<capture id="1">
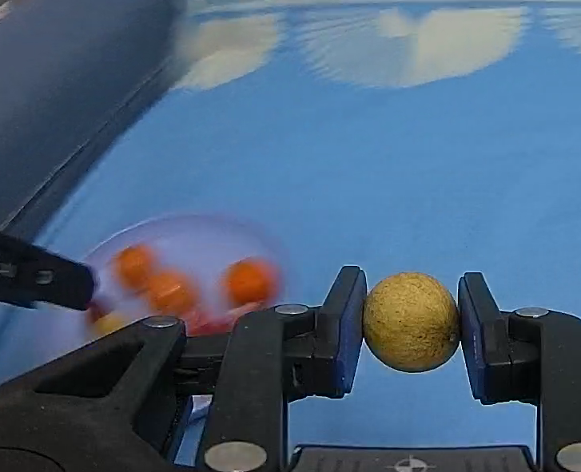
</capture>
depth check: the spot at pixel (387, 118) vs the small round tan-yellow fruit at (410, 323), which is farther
The spot at pixel (387, 118)
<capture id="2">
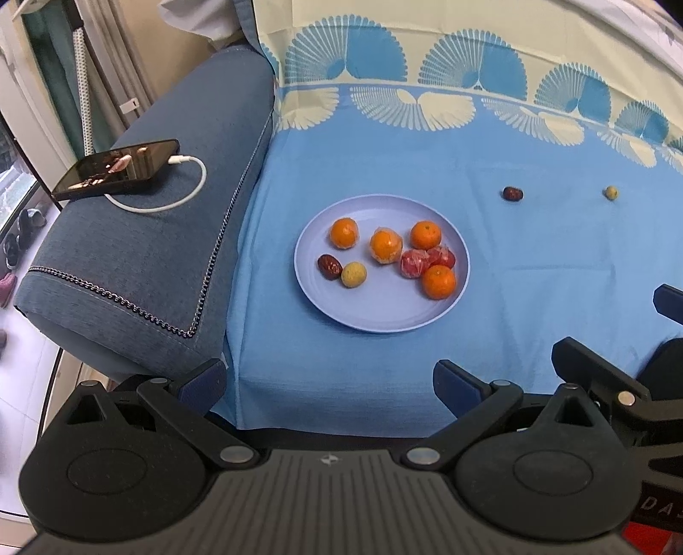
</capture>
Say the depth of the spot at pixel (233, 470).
Roughly 5.5 centimetres
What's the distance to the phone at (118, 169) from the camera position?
Roughly 26.4 centimetres
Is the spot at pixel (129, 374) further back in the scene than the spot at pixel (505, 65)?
No
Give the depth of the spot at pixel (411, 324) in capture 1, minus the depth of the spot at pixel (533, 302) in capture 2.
-19.7 centimetres
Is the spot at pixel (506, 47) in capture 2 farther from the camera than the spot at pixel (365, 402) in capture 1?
Yes
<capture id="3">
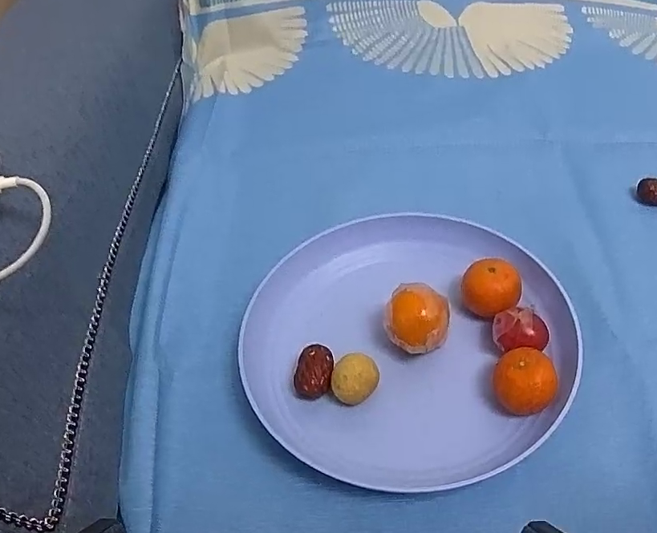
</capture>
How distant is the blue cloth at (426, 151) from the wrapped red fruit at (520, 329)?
Roughly 21.5 centimetres
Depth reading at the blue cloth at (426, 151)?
Roughly 49.9 centimetres
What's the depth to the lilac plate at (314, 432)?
Roughly 32.3 centimetres
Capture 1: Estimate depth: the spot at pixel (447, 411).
Roughly 32.0 centimetres
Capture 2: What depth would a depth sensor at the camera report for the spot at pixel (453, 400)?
Roughly 11.4 centimetres
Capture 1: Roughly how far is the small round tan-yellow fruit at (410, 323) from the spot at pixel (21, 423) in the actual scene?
Roughly 8.3 centimetres
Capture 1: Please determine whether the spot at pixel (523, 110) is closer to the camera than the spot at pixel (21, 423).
No
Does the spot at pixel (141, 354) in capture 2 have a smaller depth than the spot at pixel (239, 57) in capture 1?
Yes
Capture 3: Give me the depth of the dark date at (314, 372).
Roughly 33.5 centimetres
